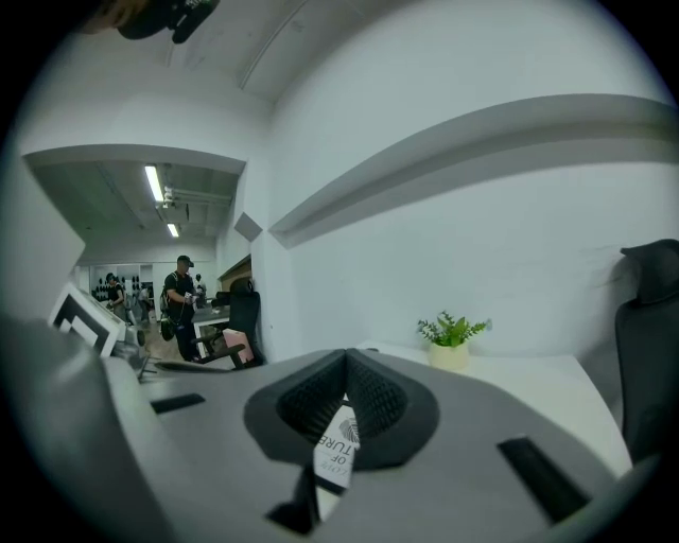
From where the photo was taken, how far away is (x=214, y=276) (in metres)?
4.944

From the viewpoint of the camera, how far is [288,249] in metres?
1.269

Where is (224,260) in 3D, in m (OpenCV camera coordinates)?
(-2.865, -0.229, 3.341)

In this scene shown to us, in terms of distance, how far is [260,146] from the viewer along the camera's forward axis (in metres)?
1.234

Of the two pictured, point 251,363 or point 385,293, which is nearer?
point 385,293

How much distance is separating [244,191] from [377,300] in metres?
1.288

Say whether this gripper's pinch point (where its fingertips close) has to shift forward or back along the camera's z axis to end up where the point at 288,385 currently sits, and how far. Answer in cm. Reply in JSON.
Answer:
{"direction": "back", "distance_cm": 4.5}

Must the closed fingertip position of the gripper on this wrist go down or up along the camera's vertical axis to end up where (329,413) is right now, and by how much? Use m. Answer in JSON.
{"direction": "down", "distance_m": 0.037}

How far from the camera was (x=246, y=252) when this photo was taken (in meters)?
1.863

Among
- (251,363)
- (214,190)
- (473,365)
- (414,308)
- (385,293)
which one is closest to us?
(473,365)

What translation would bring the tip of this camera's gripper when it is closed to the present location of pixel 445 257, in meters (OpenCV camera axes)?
(0.363, -0.097, 0.396)

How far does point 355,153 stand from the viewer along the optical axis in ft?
1.803

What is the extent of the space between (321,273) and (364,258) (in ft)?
1.078

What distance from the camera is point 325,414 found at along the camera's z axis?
0.251 ft

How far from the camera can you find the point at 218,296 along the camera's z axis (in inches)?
96.04

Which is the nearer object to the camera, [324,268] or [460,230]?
[460,230]

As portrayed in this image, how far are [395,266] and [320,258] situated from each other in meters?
0.486

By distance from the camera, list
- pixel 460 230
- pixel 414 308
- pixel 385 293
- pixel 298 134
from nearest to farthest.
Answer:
pixel 460 230
pixel 414 308
pixel 385 293
pixel 298 134

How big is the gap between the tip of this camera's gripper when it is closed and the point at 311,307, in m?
0.994

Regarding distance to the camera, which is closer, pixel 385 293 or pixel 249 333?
pixel 385 293

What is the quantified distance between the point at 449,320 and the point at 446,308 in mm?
79

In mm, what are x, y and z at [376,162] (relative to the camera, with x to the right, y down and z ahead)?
(126, -409, 537)

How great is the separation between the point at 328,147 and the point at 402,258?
631mm

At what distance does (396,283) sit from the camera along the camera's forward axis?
0.639 m

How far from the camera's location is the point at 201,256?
15.372ft

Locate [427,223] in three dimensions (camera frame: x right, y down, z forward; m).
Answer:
(0.311, -0.173, 0.542)

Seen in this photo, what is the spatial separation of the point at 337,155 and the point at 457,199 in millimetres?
522
